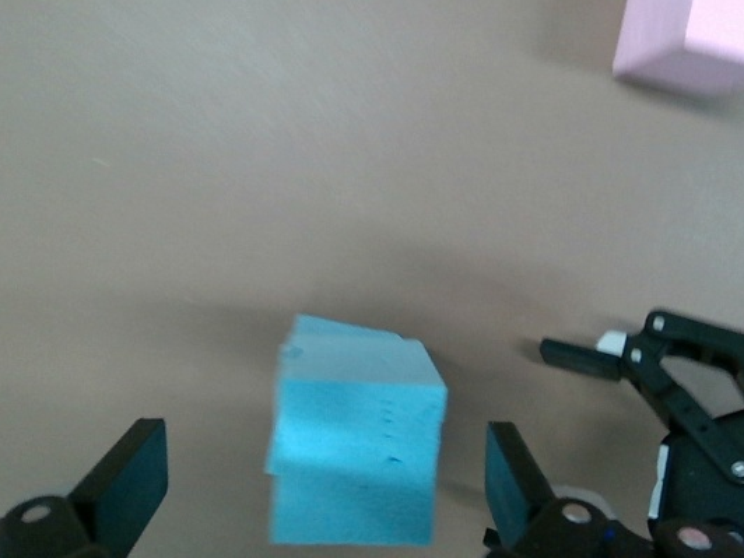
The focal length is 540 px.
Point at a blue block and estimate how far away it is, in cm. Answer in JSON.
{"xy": [353, 453], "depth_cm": 17.5}
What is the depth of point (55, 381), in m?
0.299
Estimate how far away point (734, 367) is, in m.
0.239
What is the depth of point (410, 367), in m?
0.200
